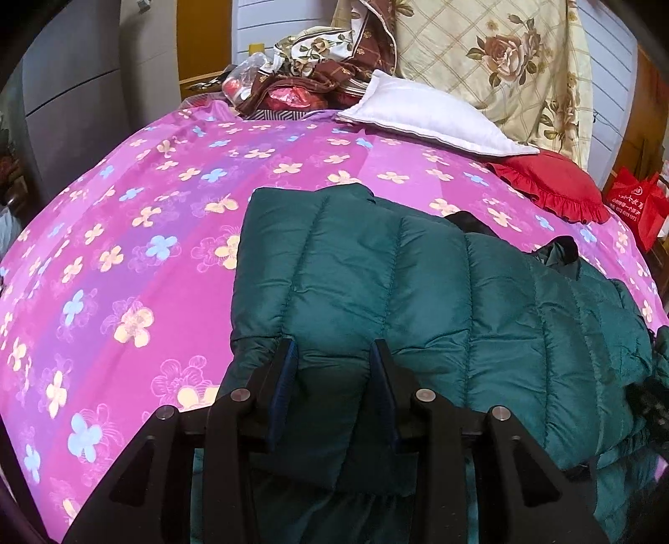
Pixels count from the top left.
Question: Between the point at (332, 462) and the pink flowered bedspread at (126, 234), which is further from where the shot was taken?
Answer: The pink flowered bedspread at (126, 234).

Question: i need the depth for the dark green quilted jacket at (418, 301)
Measure in mm.
Answer: About 120 mm.

Question: Say how far the pink flowered bedspread at (126, 234) is from the dark green quilted jacket at (418, 301). Measure in mm.
Answer: About 309 mm.

